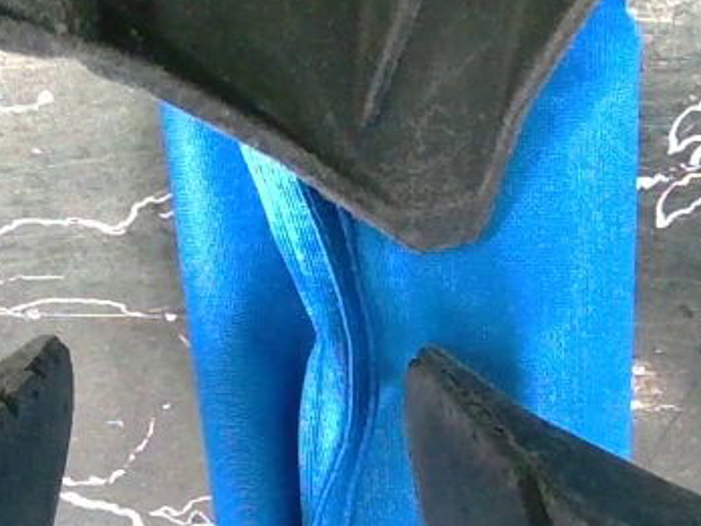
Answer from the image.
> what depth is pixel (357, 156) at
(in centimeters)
~11.7 cm.
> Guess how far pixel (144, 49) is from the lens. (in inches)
~3.4 in.
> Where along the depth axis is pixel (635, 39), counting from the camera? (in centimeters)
~13.7 cm.
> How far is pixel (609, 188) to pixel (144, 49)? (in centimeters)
~8.2 cm.
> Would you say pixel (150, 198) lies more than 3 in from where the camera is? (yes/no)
Yes.
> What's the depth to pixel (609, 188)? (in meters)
~0.141 m.
